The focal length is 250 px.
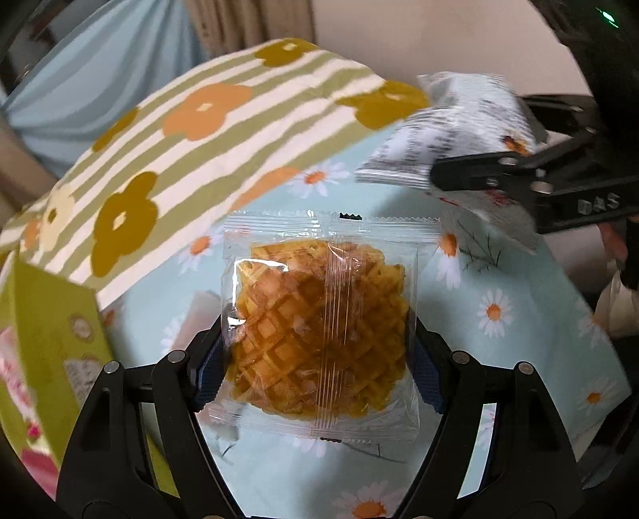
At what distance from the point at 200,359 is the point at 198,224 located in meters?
0.422

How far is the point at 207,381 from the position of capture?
6.8 centimetres

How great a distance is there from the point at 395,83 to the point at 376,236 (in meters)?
0.626

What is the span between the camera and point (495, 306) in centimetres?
16.6

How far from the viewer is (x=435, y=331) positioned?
0.165 m

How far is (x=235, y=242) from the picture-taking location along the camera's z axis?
0.344 feet

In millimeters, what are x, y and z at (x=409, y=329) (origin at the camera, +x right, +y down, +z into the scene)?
(38, 35, 94)

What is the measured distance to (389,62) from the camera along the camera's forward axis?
664mm

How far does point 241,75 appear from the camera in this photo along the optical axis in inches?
26.12

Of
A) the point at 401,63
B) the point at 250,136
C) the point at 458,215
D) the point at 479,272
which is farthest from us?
the point at 401,63

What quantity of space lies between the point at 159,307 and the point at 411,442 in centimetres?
24.5

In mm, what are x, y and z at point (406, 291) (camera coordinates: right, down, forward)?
(38, 20, 100)

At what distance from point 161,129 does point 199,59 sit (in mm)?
667

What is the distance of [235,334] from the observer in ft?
0.300

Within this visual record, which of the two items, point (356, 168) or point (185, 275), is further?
point (356, 168)

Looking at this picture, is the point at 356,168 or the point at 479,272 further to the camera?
the point at 356,168

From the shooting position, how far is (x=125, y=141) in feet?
1.968

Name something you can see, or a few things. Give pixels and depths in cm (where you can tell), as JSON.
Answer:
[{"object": "light blue daisy cloth", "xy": [519, 319], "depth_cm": 15.7}, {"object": "clear-wrapped golden waffle", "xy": [320, 339]}]
